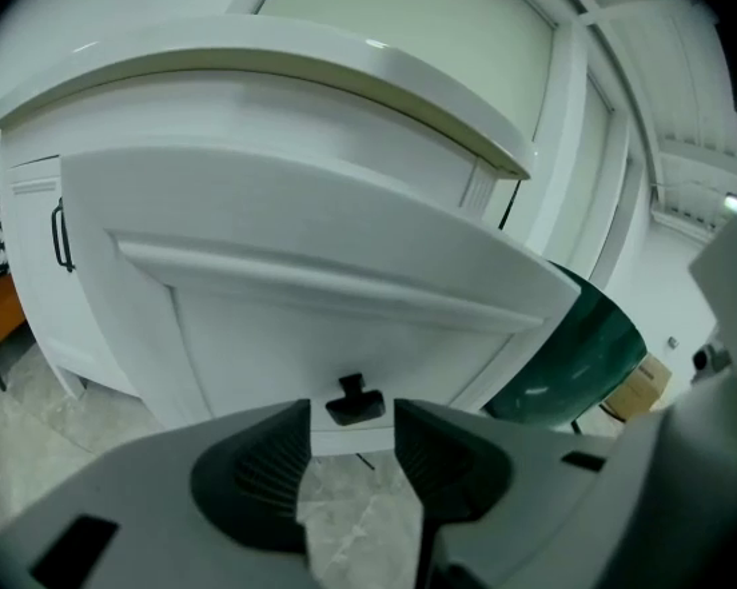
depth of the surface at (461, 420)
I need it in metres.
0.064 m
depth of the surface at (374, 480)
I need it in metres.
0.438 m
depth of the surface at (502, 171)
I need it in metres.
0.244 m
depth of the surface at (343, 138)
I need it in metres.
0.190 m
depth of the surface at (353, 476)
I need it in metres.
0.433 m
